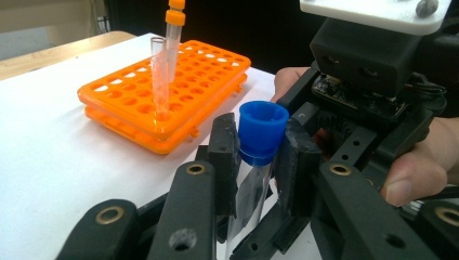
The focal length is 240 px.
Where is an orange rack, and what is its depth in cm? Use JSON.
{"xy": [211, 77], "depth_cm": 33.2}
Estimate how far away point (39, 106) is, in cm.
29.8
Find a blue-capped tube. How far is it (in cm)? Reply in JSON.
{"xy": [263, 112], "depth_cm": 9.8}
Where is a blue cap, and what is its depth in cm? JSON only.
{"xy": [266, 132], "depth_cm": 8.5}
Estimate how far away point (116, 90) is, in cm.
26.9
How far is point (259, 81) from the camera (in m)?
0.45
